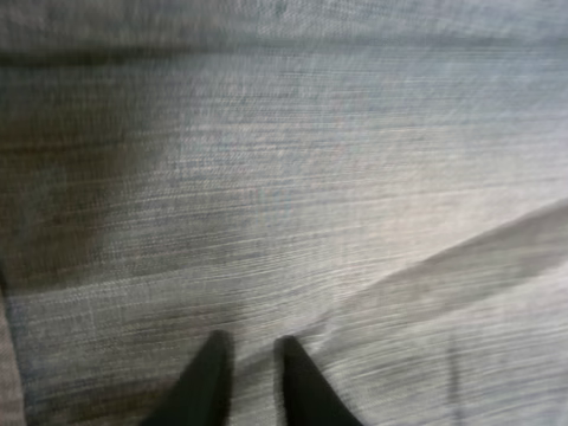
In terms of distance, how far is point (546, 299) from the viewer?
20.6 cm

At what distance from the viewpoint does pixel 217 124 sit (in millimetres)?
116

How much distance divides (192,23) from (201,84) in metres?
0.017

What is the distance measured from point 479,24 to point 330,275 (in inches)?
4.20

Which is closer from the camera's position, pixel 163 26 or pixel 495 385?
pixel 163 26

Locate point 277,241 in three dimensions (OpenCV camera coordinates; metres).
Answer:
(-0.003, 0.010, 0.135)

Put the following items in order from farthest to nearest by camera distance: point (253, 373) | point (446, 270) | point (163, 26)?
point (446, 270) → point (253, 373) → point (163, 26)

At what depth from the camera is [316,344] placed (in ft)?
0.508

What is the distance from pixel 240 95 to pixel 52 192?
0.201 feet

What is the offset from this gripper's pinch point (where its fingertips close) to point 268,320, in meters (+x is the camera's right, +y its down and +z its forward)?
(0.002, 0.006, 0.048)

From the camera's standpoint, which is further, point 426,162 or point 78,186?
point 426,162

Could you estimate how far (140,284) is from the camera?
0.120m

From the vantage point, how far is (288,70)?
0.395 ft

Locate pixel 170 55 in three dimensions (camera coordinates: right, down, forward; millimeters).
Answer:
(-32, -44, 106)

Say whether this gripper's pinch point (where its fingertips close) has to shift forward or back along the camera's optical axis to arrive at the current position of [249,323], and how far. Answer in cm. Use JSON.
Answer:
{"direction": "forward", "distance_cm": 4.5}

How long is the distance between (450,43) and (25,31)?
0.134 meters

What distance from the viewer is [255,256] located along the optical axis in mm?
133

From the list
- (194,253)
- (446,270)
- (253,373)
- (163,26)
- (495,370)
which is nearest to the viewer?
(163,26)

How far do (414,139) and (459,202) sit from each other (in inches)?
1.49

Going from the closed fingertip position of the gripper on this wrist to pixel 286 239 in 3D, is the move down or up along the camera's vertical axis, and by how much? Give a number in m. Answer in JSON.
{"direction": "up", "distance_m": 0.025}

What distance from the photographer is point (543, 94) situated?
165 mm

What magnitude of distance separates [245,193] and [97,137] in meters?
0.047

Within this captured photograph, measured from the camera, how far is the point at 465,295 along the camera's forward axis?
0.594ft

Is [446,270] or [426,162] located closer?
[426,162]

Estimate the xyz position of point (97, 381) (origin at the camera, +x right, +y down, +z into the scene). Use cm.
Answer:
(-6.2, 5.6, 12.3)

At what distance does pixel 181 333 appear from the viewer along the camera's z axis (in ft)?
0.427

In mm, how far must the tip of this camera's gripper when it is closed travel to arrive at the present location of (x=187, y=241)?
44
